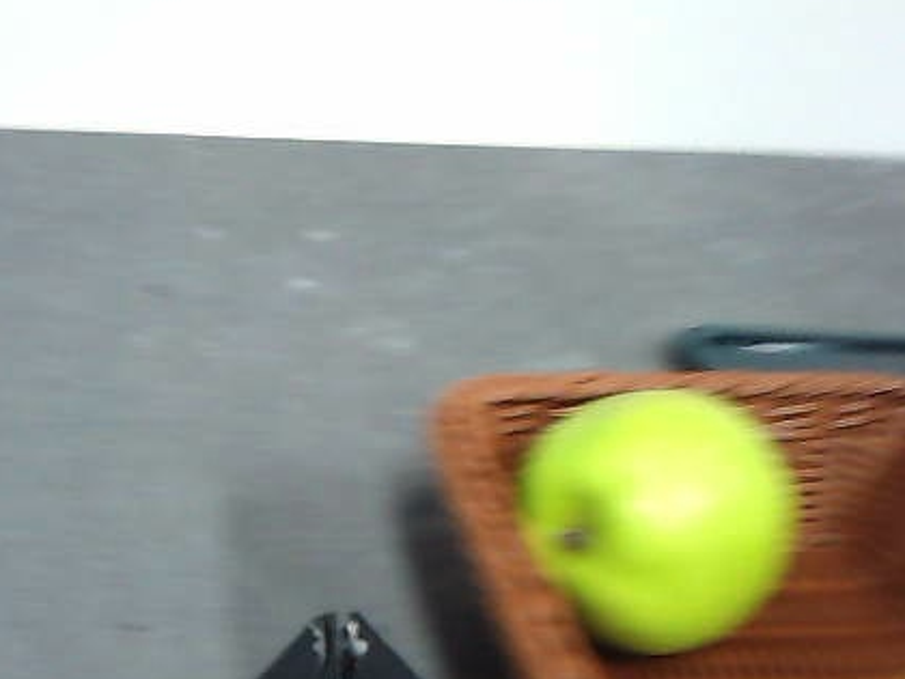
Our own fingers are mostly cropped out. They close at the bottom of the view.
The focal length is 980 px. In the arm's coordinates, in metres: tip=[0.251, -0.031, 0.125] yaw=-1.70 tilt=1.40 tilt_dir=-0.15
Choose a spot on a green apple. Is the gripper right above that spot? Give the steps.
Green apple: pixel (662, 520)
Where the gripper would land: below the image
Offset right in the image ≈ 0.085 m
Offset up in the image ≈ 0.102 m
Image right, in the arm's axes = (cos(yaw), sin(yaw)) = (cos(-1.70), sin(-1.70)) = (-0.129, -0.992)
Image up, in the arm's axes = (-sin(yaw), cos(yaw)) = (0.992, -0.129)
Move = offset right * image right + offset up * image up = 0.085 * (-0.129, -0.992) + 0.102 * (0.992, -0.129) = (0.090, -0.097) m
Target = tip + move = (0.251, -0.031) + (0.090, -0.097) = (0.341, -0.128) m
Distance to move = sqrt(0.090^2 + (-0.097)^2) = 0.132 m
Lined up (within 0.02 m)? 0.132 >= 0.02, so no
